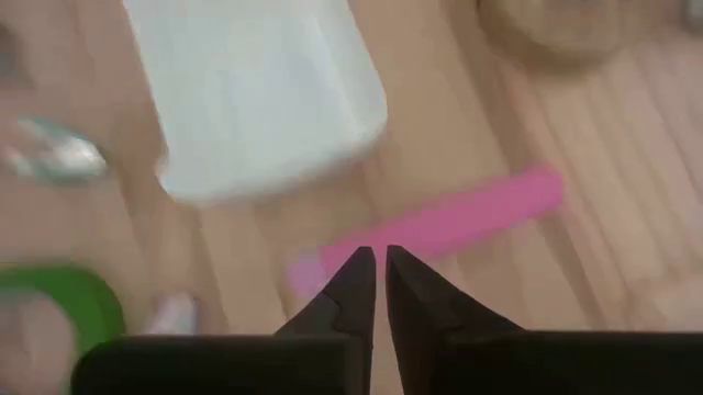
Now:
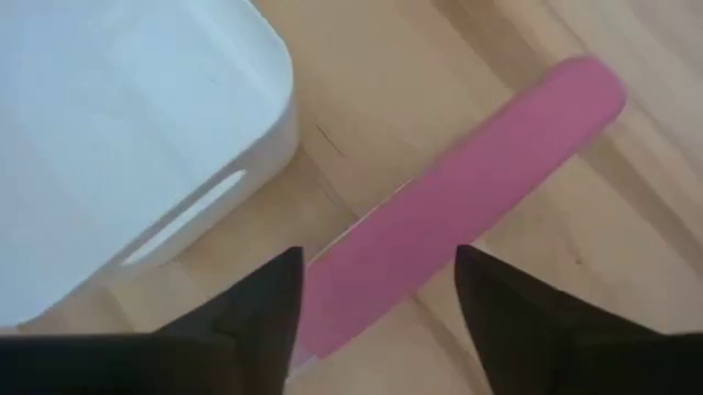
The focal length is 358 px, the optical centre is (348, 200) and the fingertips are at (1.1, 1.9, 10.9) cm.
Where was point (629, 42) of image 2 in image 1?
[595, 164]
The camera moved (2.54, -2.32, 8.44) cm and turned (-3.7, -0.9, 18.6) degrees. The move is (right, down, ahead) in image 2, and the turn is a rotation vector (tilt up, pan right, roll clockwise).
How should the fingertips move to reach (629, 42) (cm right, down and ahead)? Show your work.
Same point in image 1: (595, 164)
Lens distortion: small
With the camera's turn undone = (595, 164) rotated by (3.7, 0.9, -18.6) degrees = (578, 60)
Parallax in x = 578 - 629 = -51 px
Pixels from centre = 578 - 348 = 230 px
Depth = (focal length · move right - pixels from centre · move ahead) / parallax = (358 · 2.54 - 230 · 8.44) / (-51) = (909.32 - 1941.2) / (-51) = -1031.88 / (-51) = 20.2 cm
Right of the camera ≈ 16.1 cm
Down from the camera ≈ -9.1 cm
From the fingertips = (right, down, depth) - fingertips = (16.1, -9.1, 20.2) - (1.1, 1.9, 10.9) = (15.0, -11.0, 9.3) cm
Between the fingers? no
